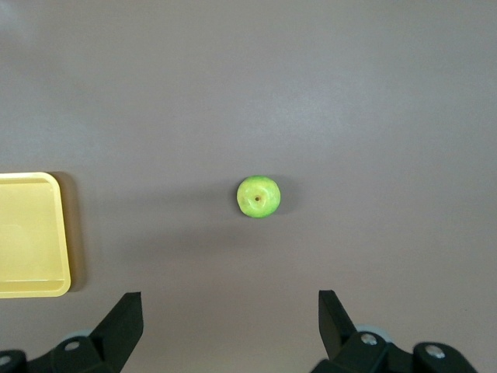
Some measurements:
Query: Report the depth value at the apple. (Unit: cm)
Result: 54.8 centimetres
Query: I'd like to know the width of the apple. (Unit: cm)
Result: 7.9 centimetres
